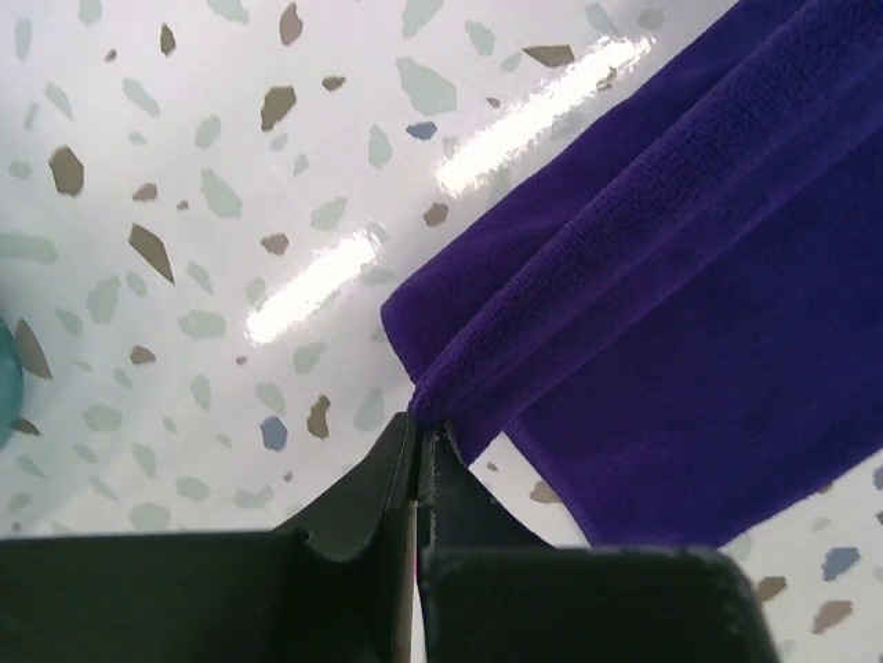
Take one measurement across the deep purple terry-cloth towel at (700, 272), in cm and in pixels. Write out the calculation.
Real size ≈ 17.2 cm
Endpoints: (584, 133), (857, 461)
Apparent size = √((857 - 584)² + (461 - 133)²) = 427 px
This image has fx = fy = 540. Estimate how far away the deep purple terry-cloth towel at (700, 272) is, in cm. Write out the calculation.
Depth = focal length × real size / apparent size = 540 × 17.2 / 427 = 21.8 cm
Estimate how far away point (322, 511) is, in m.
0.082
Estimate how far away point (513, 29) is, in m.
0.195
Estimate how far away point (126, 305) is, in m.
0.225
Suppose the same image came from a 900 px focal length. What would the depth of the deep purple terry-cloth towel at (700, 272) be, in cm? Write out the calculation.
Depth = focal length × real size / apparent size = 900 × 17.2 / 427 = 36.3 cm
